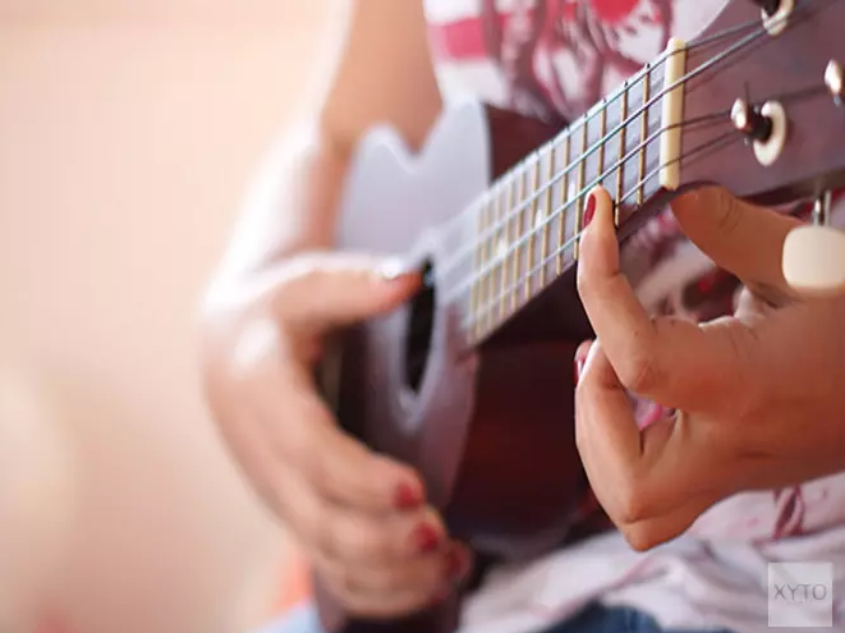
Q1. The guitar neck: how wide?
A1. The width of the guitar neck is 3.3 cm.

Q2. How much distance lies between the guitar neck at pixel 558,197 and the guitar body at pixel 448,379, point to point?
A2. The guitar body at pixel 448,379 lies at a distance from the guitar neck at pixel 558,197 of about 10.3 cm.

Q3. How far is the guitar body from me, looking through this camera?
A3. The z-distance from the camera to the guitar body is 47.9 cm.

